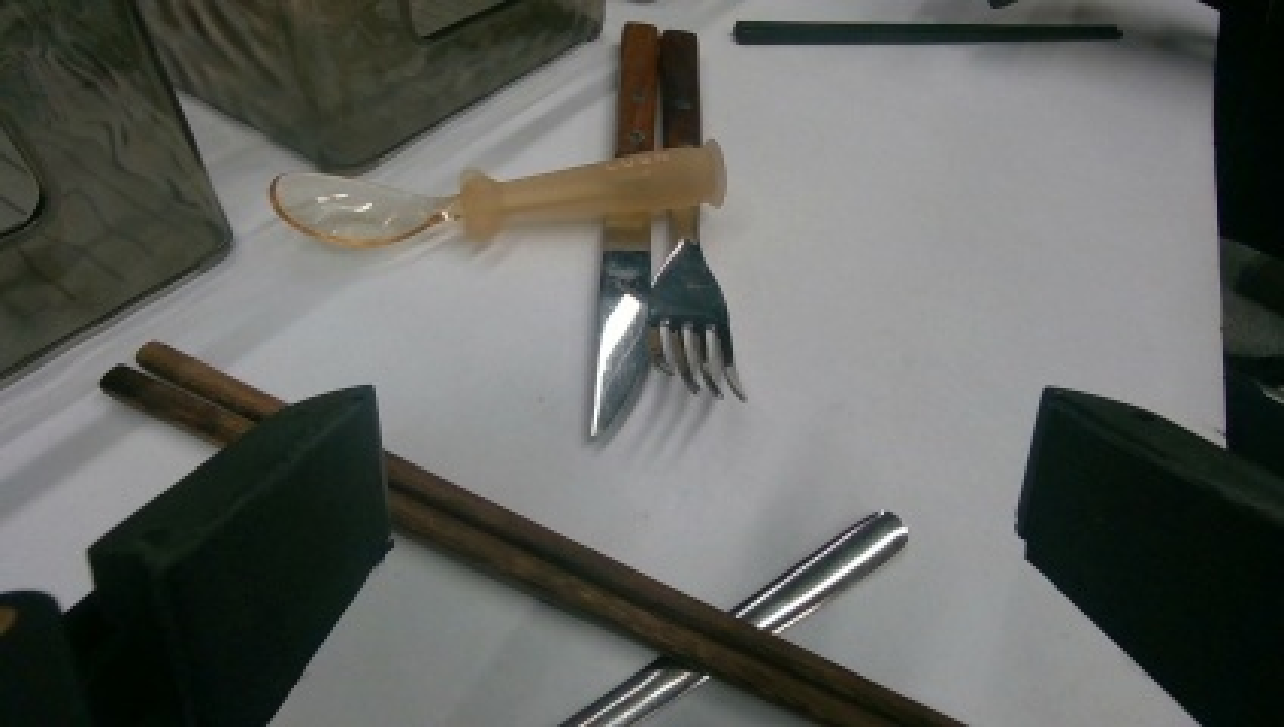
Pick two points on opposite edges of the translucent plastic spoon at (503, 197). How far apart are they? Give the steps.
True size: about 12.9 cm
Edge pixels: (278, 214), (725, 182)
Size in the image = sqrt((725 - 278)^2 + (214 - 182)^2) = 448 px
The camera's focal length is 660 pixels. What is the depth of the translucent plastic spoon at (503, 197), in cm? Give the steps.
Depth = focal length * true size / size in the image = 660 * 12.9 / 448 = 19.0 cm
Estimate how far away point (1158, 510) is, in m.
0.065
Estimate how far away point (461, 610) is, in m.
0.129
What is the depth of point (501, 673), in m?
0.123
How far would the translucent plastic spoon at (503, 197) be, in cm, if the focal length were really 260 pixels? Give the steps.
Depth = focal length * true size / size in the image = 260 * 12.9 / 448 = 7.5 cm
